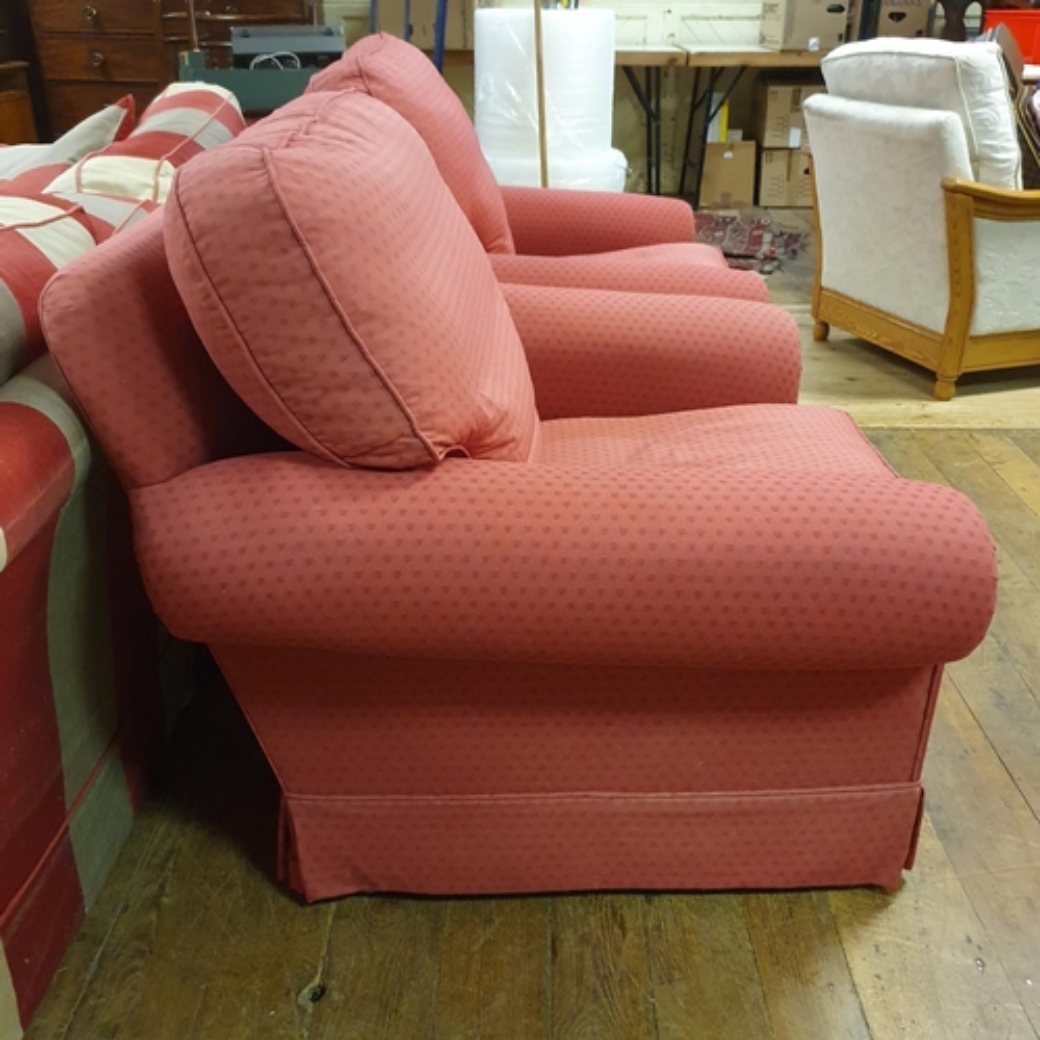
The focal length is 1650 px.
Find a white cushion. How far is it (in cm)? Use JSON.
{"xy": [939, 90], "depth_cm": 388.3}
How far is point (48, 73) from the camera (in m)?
5.38
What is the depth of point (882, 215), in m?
4.14
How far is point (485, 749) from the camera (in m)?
2.63
